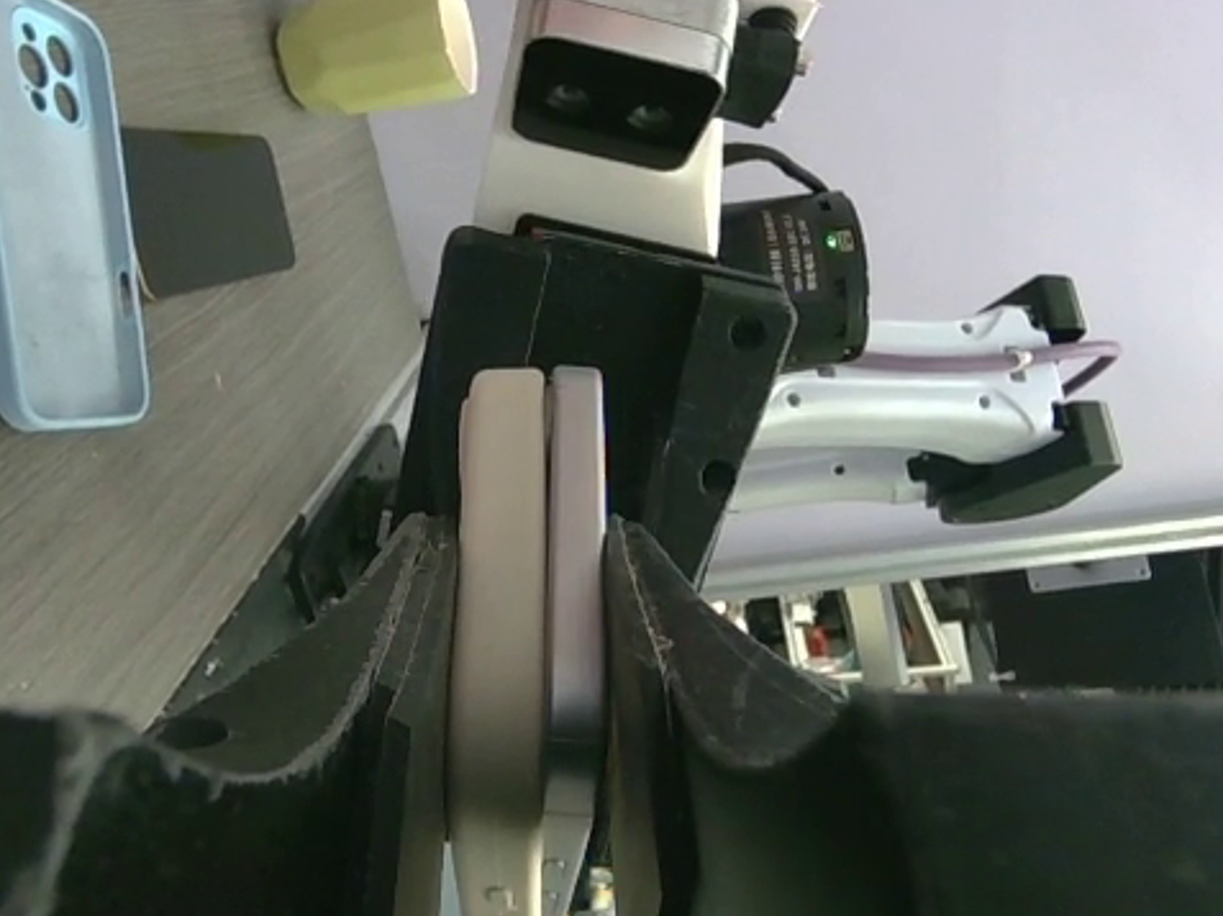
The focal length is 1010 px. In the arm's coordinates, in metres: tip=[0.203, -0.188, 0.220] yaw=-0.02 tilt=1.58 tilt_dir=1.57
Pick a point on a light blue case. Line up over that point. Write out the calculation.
Light blue case: at (44, 191)
Going straight down, the gripper lands: left of the image
Gap right in the image ≈ 0.060 m
Gap up in the image ≈ 0.225 m
Image right, in the arm's axes = (cos(yaw), sin(yaw)) = (cos(-0.02), sin(-0.02)) = (1.000, -0.020)
Image up, in the arm's axes = (-sin(yaw), cos(yaw)) = (0.020, 1.000)
Move = gap right * image right + gap up * image up = 0.060 * (1.000, -0.020) + 0.225 * (0.020, 1.000) = (0.065, 0.224) m
Target = tip + move = (0.203, -0.188) + (0.065, 0.224) = (0.268, 0.036) m
Length of the move = sqrt(0.065^2 + 0.224^2) = 0.233 m
Lined up before the move (within 0.02 m)? 0.233 >= 0.02, so no
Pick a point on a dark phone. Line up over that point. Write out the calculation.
Dark phone: at (203, 191)
Going straight down, the gripper lands: left of the image
Gap right in the image ≈ 0.135 m
Gap up in the image ≈ 0.319 m
Image right, in the arm's axes = (cos(yaw), sin(yaw)) = (cos(-0.02), sin(-0.02)) = (1.000, -0.020)
Image up, in the arm's axes = (-sin(yaw), cos(yaw)) = (0.020, 1.000)
Move = gap right * image right + gap up * image up = 0.135 * (1.000, -0.020) + 0.319 * (0.020, 1.000) = (0.141, 0.316) m
Target = tip + move = (0.203, -0.188) + (0.141, 0.316) = (0.344, 0.128) m
Length of the move = sqrt(0.141^2 + 0.316^2) = 0.346 m
Lined up before the move (within 0.02 m)? 0.346 >= 0.02, so no
